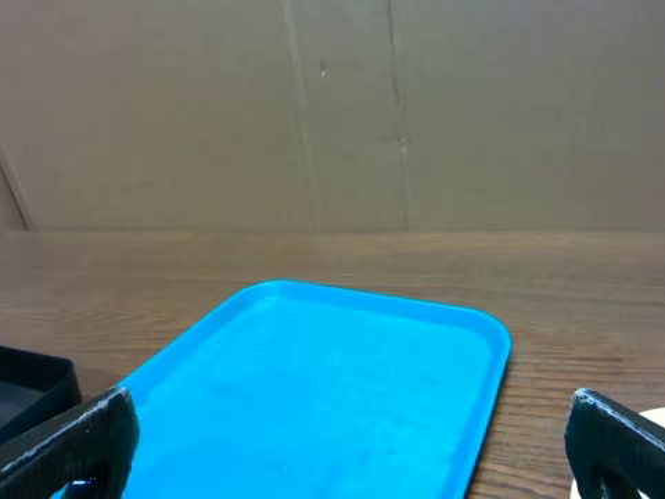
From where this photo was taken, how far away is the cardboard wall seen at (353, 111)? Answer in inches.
23.8
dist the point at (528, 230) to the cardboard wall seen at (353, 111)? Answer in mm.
282
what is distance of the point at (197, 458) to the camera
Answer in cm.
32.6
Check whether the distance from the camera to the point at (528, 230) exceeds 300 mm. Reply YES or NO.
YES
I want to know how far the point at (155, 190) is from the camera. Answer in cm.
79.4
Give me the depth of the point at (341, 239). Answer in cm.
65.7
